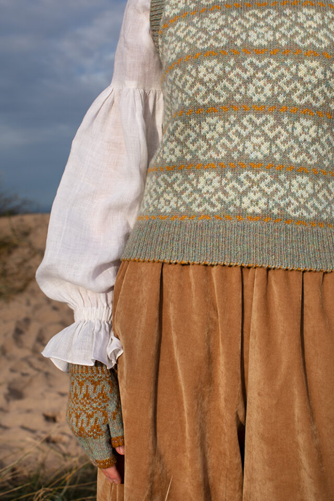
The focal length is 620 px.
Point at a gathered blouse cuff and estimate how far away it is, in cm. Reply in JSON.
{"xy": [85, 341], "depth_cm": 90.6}
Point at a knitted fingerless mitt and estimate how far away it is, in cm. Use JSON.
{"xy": [95, 412], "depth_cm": 89.7}
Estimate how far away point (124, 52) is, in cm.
98.9
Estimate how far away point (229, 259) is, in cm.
85.6
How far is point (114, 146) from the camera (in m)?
0.99
